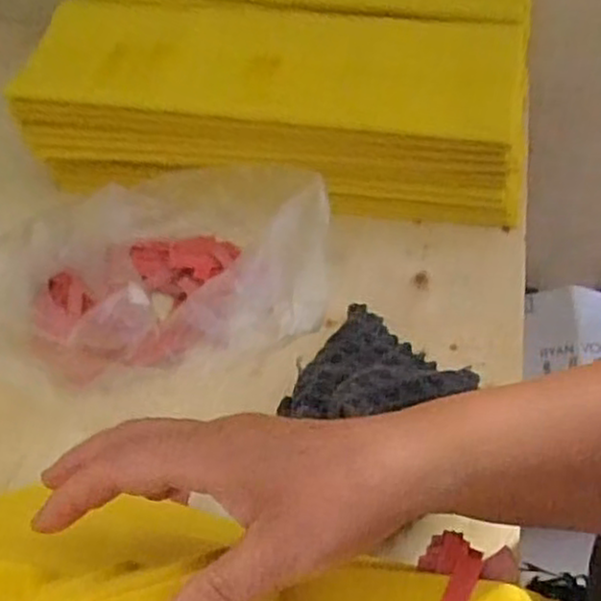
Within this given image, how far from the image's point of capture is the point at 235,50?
0.589 m

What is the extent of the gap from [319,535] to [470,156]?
353 mm

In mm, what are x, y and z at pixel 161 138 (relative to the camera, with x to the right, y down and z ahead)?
(-99, -116, 563)

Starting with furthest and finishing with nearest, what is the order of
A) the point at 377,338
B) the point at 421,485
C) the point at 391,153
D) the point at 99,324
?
the point at 391,153
the point at 377,338
the point at 99,324
the point at 421,485

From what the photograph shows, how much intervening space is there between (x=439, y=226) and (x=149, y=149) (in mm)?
222

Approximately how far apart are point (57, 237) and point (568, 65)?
0.532 m

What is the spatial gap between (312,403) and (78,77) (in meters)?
0.297

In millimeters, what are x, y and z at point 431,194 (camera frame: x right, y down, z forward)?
(98, -78, 557)

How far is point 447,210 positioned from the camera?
56.2 cm

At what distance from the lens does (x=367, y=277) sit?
515 millimetres

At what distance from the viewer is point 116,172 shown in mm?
594

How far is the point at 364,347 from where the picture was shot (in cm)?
46.7

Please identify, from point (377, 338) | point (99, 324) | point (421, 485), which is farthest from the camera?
point (377, 338)

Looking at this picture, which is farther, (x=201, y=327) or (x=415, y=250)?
(x=415, y=250)

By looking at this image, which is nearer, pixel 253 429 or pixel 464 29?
pixel 253 429

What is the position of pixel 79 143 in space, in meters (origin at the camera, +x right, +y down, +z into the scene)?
(-0.162, -0.114, 0.578)

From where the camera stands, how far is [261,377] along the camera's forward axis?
1.536 feet

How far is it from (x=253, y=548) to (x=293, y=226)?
25.2 centimetres

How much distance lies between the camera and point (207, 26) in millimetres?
600

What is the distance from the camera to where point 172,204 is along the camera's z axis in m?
0.535

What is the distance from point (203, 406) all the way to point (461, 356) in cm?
16.8

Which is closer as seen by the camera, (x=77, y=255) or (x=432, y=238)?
(x=77, y=255)

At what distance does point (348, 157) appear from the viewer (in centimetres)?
54.6
